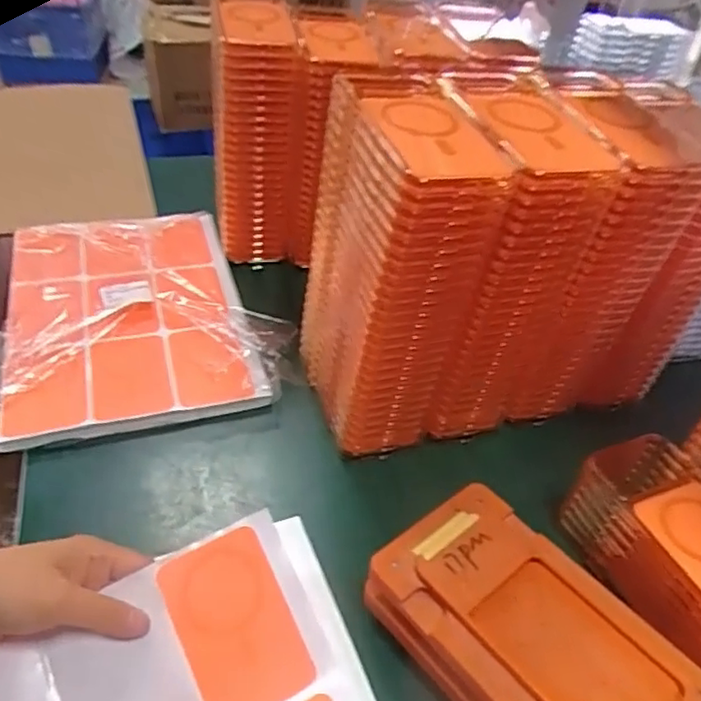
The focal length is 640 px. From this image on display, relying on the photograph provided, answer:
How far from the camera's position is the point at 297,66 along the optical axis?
631 mm

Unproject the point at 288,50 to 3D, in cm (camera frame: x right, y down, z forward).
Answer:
(-6.1, -29.3, 61.9)

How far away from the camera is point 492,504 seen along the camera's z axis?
462 millimetres

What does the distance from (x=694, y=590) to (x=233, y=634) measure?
302 millimetres

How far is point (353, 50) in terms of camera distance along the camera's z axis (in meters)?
0.683

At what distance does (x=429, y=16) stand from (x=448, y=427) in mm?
494

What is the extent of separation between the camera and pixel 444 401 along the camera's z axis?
55.2 cm

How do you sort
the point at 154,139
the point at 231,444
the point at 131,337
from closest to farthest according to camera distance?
the point at 231,444 < the point at 131,337 < the point at 154,139

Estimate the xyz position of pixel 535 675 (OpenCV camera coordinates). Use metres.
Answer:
(0.109, 0.191, 0.378)

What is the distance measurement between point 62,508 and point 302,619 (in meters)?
0.226

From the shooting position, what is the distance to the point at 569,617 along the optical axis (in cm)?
40.0

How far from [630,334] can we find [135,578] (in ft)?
1.491

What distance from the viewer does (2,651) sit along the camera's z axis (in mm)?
391

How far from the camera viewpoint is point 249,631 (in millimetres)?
422

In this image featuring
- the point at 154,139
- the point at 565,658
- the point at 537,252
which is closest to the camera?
the point at 565,658

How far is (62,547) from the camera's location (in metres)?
0.401

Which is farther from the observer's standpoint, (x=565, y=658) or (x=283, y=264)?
(x=283, y=264)

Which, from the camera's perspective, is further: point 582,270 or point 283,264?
point 283,264

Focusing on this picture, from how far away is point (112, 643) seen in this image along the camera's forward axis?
1.319ft

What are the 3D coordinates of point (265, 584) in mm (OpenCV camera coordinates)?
(-57, 159, 436)

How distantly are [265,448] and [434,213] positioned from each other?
0.924ft

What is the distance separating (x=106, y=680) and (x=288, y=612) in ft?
0.384

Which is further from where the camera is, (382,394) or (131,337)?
(131,337)
